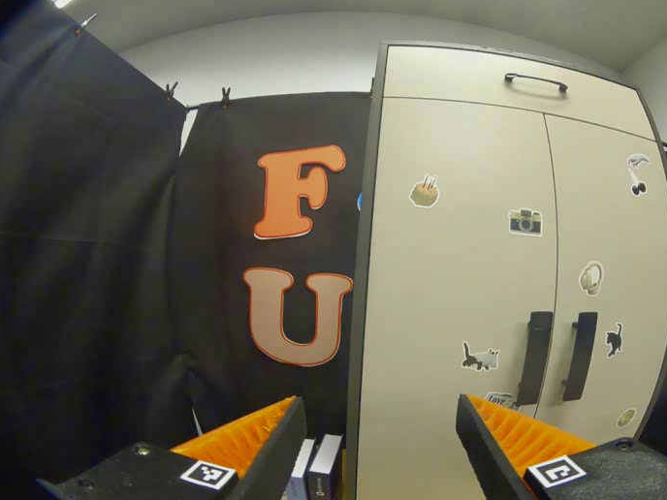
Prompt: Estimate the distance between the camera and point <324, 83>.
Response: 47.4 inches

Prompt: Check which of point <397, 206> and the pale cabinet at <501, 285> is farther from the camera.
Response: point <397, 206>

Prompt: Can you tell how far point <484, 295> is from the camera?
Response: 13.8 inches

Prompt: What's the distance between the pale cabinet at <501, 285> and point <246, 405>?
Response: 36.6 inches

Prompt: How far does the camera sit from point <246, 405>?
Response: 35.4 inches

Prompt: Does point <337, 212> appear closer to the camera than point <545, 132> in this picture? (yes/no)
Response: no

